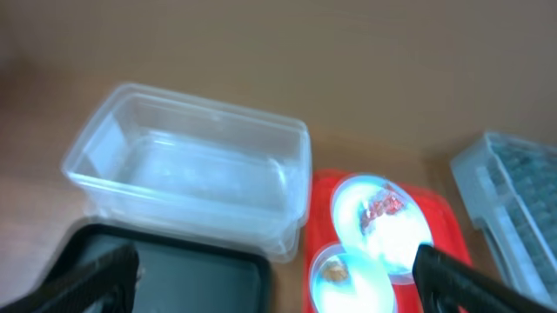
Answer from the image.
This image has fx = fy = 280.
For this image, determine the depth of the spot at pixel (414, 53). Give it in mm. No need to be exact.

481 mm

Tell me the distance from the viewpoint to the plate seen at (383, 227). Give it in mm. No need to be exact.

509 mm

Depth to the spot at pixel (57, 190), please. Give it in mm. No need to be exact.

437 mm

